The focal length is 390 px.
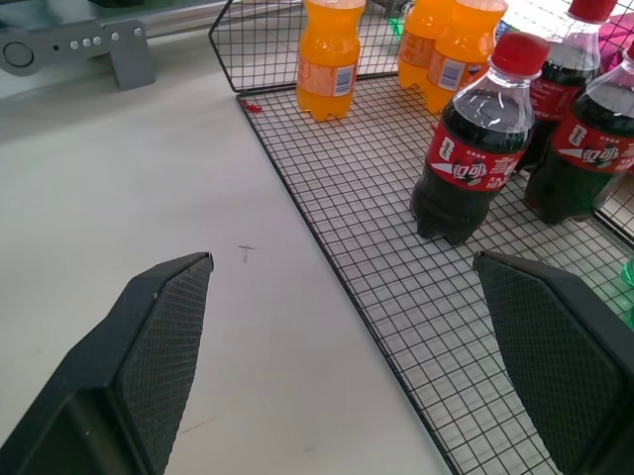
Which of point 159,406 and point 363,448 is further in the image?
point 363,448

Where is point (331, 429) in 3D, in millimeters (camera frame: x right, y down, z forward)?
(10, 112, 225)

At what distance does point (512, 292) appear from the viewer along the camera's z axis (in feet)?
0.273

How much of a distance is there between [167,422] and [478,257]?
7.8cm

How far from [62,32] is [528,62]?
0.401 meters

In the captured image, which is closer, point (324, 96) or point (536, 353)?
point (536, 353)

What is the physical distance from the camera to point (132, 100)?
0.424m

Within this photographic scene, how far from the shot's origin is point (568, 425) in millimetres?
67

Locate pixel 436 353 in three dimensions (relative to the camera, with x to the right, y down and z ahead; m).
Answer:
(0.082, 0.079, 0.261)

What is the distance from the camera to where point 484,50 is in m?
0.398

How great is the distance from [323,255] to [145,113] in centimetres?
25.7

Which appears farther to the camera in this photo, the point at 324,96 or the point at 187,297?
the point at 324,96

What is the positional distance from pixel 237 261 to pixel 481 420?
0.637ft

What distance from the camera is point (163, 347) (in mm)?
70

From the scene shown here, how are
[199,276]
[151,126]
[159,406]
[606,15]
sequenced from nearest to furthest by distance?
1. [159,406]
2. [199,276]
3. [606,15]
4. [151,126]

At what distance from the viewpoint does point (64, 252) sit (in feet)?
0.938

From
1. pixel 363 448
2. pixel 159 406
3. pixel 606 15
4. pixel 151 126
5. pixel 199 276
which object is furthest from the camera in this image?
pixel 151 126

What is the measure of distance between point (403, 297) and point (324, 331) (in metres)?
0.066

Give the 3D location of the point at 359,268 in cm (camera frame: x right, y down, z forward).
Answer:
(3.5, 2.5, 30.2)

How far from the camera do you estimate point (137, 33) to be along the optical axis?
40.7 cm

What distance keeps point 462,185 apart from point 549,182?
0.359 ft

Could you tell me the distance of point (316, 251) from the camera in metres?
0.309

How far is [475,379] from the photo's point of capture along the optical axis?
25.2cm
